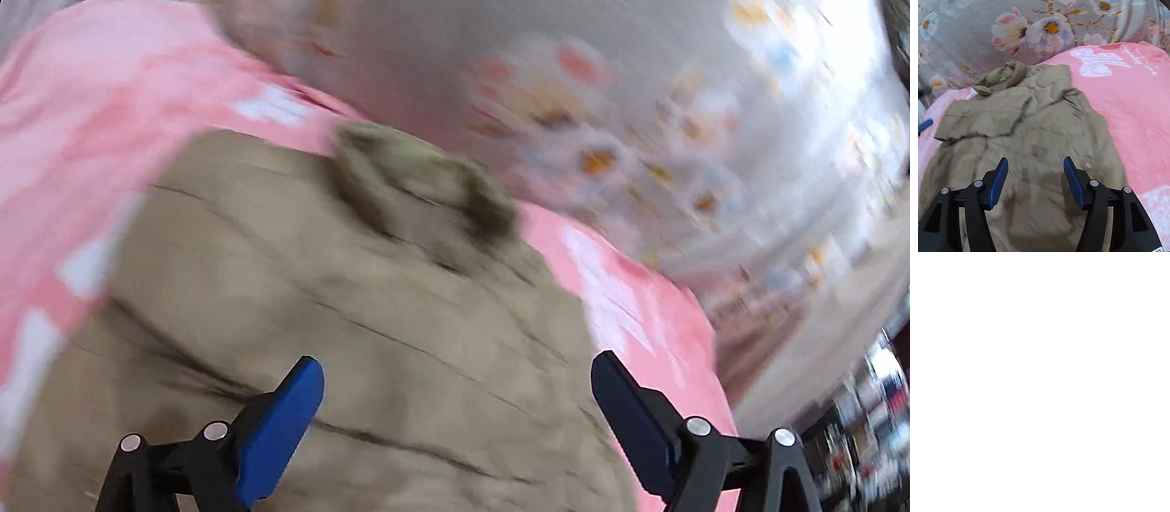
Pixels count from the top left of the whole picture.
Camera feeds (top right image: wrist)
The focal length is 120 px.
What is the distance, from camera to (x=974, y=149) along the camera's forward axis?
8.34 inches

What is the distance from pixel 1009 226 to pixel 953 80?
0.80 metres

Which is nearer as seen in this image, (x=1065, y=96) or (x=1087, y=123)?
(x=1087, y=123)

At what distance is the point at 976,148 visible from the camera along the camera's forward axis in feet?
0.70

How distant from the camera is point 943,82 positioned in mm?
529

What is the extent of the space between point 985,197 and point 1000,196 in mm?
87

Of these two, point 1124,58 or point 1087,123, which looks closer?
point 1087,123

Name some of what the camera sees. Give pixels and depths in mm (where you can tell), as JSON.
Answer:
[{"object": "blanket", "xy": [1141, 120]}, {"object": "tan jacket", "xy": [1035, 135], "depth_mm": 193}, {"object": "flowered cloth", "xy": [1015, 33], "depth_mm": 385}]

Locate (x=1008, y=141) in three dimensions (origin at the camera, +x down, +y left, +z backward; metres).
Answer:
(0.027, 0.062, -0.203)

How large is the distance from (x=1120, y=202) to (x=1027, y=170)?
120 millimetres

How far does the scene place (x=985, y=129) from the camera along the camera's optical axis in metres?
0.25

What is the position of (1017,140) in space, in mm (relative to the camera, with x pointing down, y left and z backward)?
(24, 45, -198)

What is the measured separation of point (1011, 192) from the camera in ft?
0.44

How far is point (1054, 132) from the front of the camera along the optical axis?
0.609 ft

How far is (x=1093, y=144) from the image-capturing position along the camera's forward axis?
152mm

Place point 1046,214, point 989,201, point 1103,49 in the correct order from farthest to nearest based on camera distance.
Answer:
point 1103,49 > point 1046,214 > point 989,201

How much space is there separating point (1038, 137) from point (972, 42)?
0.55 meters

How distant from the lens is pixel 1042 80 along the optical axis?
0.30 metres
